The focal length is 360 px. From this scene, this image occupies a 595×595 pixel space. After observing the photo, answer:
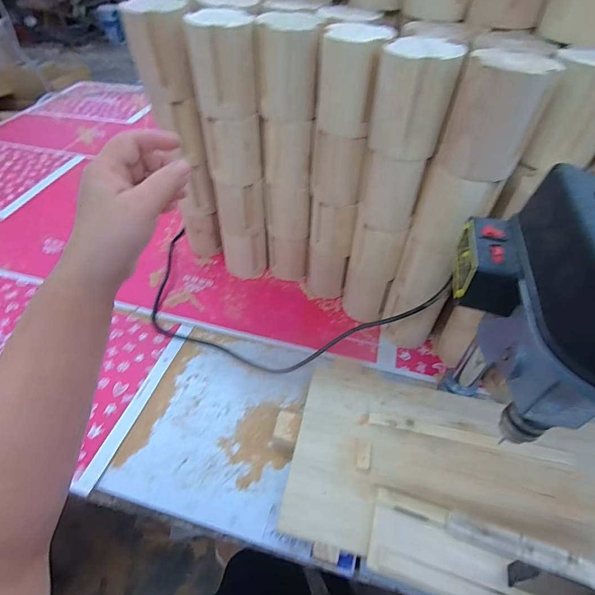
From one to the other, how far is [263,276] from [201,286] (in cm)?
11.7

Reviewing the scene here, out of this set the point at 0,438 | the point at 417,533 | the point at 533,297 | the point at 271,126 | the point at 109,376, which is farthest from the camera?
the point at 109,376

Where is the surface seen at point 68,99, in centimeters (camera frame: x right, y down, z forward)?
(-79.8, -69.1, 125.7)

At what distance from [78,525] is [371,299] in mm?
981

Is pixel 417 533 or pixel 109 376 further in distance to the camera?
pixel 109 376

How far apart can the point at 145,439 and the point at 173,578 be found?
0.686m

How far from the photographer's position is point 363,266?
0.545m

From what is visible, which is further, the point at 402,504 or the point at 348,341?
the point at 348,341

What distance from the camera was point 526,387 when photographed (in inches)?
10.84

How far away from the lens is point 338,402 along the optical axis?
483 millimetres

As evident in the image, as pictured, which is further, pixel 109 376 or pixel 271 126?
pixel 109 376

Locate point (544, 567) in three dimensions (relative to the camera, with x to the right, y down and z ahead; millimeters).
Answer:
(202, 220, 295)

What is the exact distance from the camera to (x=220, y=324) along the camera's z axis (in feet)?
1.991

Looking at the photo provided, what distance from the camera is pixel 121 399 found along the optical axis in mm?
509

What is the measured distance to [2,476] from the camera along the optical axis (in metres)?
0.205

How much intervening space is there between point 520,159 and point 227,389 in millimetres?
460

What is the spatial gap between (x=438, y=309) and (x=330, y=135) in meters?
0.287

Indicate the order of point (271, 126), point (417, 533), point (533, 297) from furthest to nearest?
point (271, 126)
point (417, 533)
point (533, 297)

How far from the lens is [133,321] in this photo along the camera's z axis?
60.2 cm

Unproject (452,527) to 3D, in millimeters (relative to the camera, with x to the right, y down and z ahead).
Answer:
(135, 200, 315)

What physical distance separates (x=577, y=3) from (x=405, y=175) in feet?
0.711

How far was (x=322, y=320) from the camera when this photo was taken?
2.032 feet

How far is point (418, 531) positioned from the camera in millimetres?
375
